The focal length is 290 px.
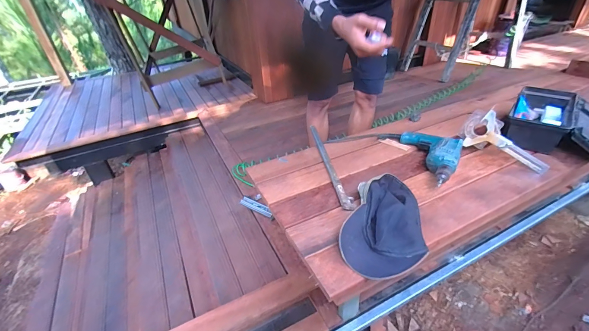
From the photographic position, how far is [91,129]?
74.37 inches

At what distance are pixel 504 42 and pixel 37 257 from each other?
3.562 metres

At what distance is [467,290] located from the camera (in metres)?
1.531

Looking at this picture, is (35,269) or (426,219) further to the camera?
(35,269)

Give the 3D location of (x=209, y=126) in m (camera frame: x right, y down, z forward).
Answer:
(-0.551, -0.252, 1.857)

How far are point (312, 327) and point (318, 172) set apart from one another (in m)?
0.466

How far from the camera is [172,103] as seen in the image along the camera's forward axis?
2.192 meters

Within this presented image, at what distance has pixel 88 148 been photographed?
176.8cm

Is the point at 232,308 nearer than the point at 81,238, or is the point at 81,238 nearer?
the point at 232,308

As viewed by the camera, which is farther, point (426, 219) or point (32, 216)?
point (32, 216)

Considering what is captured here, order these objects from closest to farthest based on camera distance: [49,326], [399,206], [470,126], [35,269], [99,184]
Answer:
[399,206]
[470,126]
[49,326]
[35,269]
[99,184]

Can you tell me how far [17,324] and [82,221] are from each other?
1.776 feet

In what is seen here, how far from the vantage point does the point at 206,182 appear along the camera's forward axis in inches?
61.34

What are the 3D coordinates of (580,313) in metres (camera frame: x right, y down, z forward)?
(1.399, 0.723, 1.406)

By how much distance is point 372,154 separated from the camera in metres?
0.844

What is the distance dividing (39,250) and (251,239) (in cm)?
141.0

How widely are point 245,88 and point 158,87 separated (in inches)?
28.04

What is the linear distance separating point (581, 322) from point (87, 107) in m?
3.208

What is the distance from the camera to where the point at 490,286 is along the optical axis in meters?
1.531

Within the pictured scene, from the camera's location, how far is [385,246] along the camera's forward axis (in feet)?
1.780

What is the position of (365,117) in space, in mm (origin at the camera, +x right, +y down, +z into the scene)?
(301, -202, 1219)

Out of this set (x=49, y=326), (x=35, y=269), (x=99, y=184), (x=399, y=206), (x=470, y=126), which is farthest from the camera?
(x=99, y=184)

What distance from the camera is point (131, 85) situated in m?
2.475
